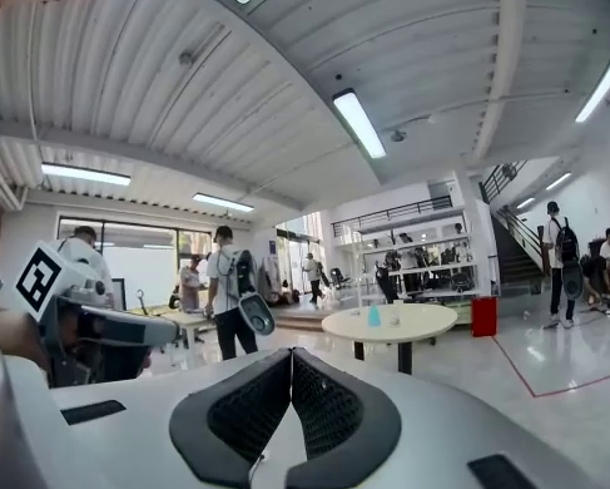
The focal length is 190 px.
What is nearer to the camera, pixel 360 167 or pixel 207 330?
pixel 360 167

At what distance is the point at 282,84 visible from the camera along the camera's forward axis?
150.9 cm

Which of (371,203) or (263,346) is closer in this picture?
(263,346)

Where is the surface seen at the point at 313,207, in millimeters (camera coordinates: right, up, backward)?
(215, 886, -4506)

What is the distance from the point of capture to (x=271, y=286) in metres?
5.543

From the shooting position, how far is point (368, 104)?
1867 mm

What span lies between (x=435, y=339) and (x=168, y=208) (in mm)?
5524

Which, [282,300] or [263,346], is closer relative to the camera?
[263,346]

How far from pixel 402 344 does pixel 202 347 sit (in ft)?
11.052

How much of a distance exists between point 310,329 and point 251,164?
329.1cm

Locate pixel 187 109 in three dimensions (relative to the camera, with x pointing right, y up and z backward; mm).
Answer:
(-1180, 1423, -1528)

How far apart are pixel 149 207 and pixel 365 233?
459.2 cm

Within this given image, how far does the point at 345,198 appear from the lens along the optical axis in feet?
13.382

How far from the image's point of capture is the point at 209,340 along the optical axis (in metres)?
3.318

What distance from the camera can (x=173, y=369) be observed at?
196.0 centimetres

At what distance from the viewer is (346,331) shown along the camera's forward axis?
1.105m

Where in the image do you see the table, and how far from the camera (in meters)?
(415, 320), 1.118 meters

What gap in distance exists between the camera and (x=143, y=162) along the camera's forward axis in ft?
5.957
